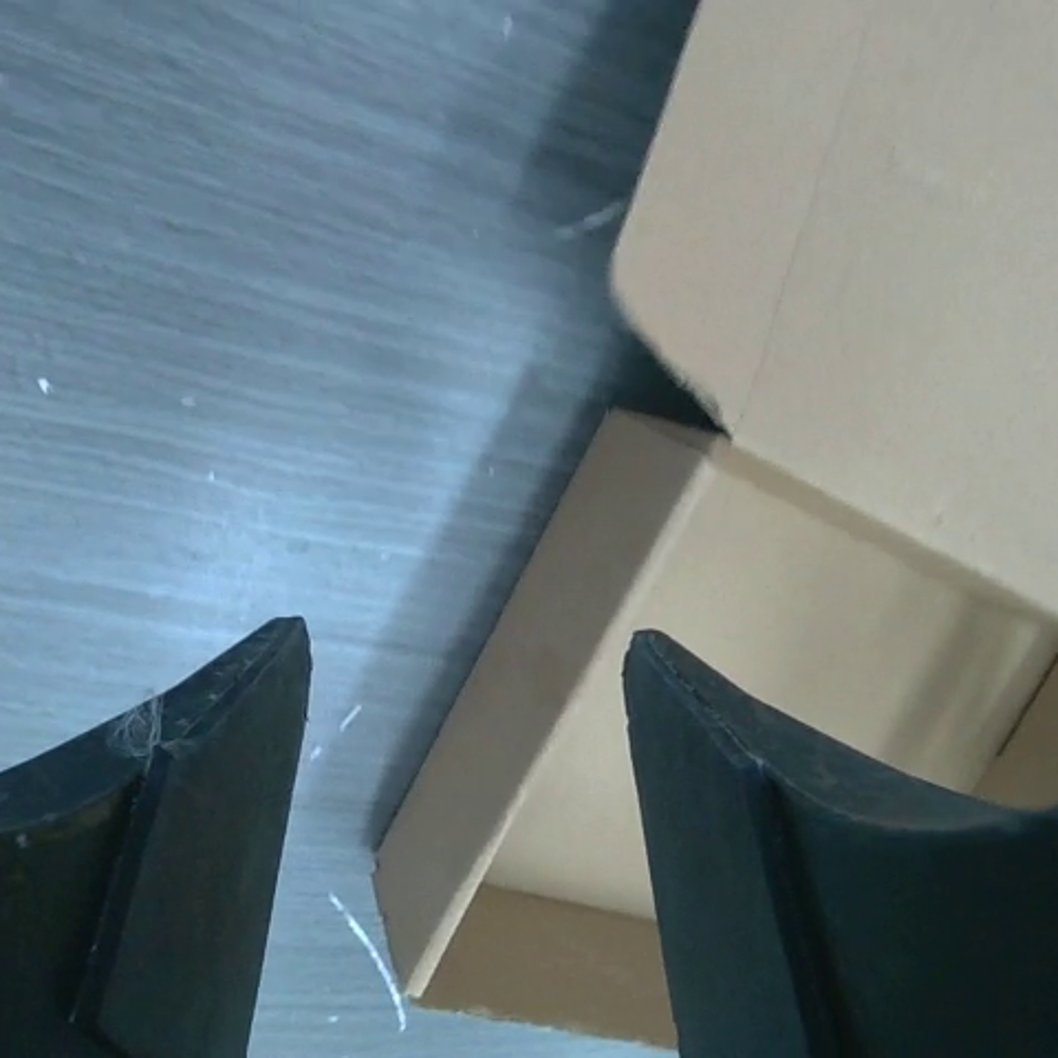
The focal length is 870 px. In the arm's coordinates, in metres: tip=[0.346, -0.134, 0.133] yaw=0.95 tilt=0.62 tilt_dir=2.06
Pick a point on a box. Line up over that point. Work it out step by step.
Box: pixel (521, 909)
Going straight down, the gripper lands at: (341, 463)
Gap right in the picture ≈ 0.060 m
Gap up in the picture ≈ -0.175 m
Picture right, in the arm's axes = (cos(yaw), sin(yaw)) = (cos(0.95), sin(0.95)) = (0.582, 0.813)
Picture up, in the arm's axes = (-sin(yaw), cos(yaw)) = (-0.813, 0.582)
Move = gap right × picture right + gap up × picture up = 0.060 × (0.582, 0.813) + (-0.175) × (-0.813, 0.582) = (0.177, -0.053) m
New position = tip + move = (0.346, -0.134) + (0.177, -0.053) = (0.523, -0.187) m
Length of the move = √(0.177² + (-0.053)²) = 0.185 m
Lined up already (within 0.02 m)? 0.185 ≥ 0.02, so no
